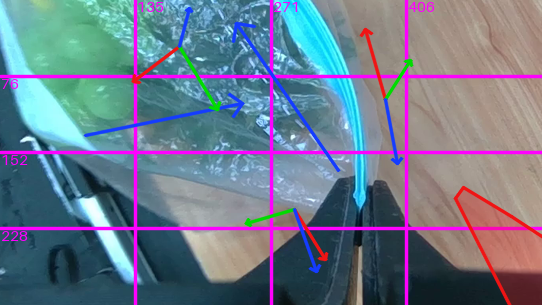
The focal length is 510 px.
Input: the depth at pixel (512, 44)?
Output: Around 12.9 in.
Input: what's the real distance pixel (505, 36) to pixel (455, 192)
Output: That's roughly 4.5 in.
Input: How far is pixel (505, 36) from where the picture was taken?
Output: 12.9 in, roughly.
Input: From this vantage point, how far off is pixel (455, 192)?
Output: The depth is 13.1 in.
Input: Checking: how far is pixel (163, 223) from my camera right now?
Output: 14.7 in or so.
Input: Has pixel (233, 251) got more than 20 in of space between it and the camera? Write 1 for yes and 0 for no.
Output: 0
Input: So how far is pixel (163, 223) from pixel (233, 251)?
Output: Just about 2.1 in.
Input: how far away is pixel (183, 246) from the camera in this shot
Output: About 14.6 in.
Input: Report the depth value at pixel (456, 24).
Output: I'd say 13.1 in.
